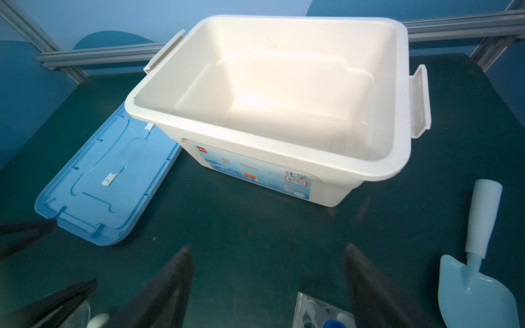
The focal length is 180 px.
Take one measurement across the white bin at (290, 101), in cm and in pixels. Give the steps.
Real size ≈ 34.2 cm
Edges: (125, 108), (429, 113)
Apparent size = √((429 − 125)² + (113 − 108)²) = 304 px
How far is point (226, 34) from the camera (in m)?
0.344
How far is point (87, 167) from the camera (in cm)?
41.2
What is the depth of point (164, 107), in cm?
28.2
